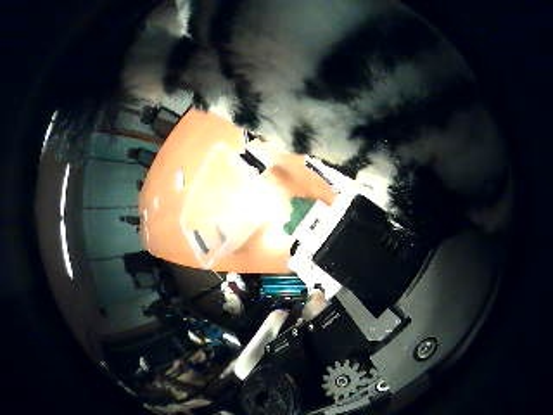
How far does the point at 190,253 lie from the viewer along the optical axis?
2.675 feet

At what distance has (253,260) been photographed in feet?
1.846

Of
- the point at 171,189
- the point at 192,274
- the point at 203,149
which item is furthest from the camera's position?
the point at 192,274

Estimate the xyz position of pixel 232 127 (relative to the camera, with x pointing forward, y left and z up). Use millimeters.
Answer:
(627, 232, 419)

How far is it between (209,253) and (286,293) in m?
0.391

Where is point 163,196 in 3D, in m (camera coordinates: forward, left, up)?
(1.085, 1.154, 0.081)

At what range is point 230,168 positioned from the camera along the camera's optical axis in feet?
1.826

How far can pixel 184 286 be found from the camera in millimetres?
2478

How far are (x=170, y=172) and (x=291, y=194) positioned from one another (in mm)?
1201

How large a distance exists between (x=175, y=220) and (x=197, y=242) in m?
0.640

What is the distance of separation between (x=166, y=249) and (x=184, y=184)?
0.810 meters

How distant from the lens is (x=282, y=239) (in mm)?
499

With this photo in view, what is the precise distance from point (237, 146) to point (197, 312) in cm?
123.6

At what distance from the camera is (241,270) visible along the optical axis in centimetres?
59.7

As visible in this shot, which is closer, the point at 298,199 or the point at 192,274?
the point at 298,199

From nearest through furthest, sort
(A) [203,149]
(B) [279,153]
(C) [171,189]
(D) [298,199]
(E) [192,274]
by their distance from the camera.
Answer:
(D) [298,199], (B) [279,153], (A) [203,149], (C) [171,189], (E) [192,274]

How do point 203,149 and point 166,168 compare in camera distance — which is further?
point 166,168

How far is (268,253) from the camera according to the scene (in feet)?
1.726

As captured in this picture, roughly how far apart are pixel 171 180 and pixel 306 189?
1.174m

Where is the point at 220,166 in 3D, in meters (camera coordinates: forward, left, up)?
(0.509, 0.228, 0.155)

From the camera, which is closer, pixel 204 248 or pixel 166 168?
pixel 204 248

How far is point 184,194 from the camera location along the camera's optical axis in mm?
848

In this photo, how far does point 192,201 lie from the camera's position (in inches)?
20.68
